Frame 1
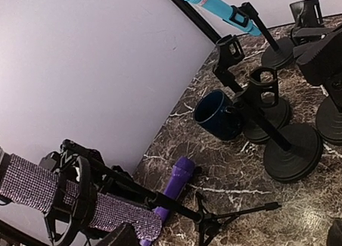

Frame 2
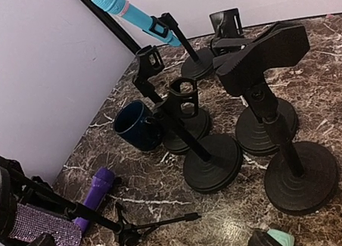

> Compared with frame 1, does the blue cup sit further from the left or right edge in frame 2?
right
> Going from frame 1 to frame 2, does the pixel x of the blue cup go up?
no
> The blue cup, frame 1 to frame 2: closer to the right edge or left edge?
left edge
